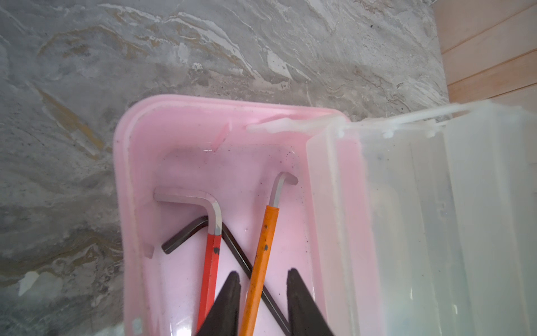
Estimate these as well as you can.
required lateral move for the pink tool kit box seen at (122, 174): left
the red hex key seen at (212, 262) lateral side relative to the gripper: left
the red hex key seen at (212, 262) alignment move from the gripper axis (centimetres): left 3.6; down 3.0
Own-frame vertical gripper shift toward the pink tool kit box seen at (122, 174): up
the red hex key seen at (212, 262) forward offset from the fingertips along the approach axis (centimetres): 3.6
